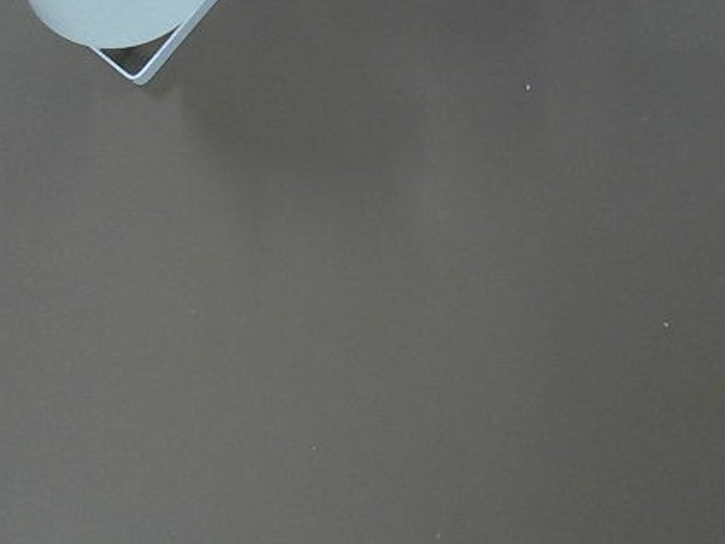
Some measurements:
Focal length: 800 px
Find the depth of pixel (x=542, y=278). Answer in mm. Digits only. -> 391
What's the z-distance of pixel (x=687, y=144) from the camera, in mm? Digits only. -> 392
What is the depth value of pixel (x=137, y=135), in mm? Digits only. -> 381
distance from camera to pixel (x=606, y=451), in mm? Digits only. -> 394
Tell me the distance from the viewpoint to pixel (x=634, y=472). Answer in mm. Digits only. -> 395
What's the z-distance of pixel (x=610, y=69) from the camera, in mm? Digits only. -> 389
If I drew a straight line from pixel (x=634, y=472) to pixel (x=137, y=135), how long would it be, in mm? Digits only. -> 290
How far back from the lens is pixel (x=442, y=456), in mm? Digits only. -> 391
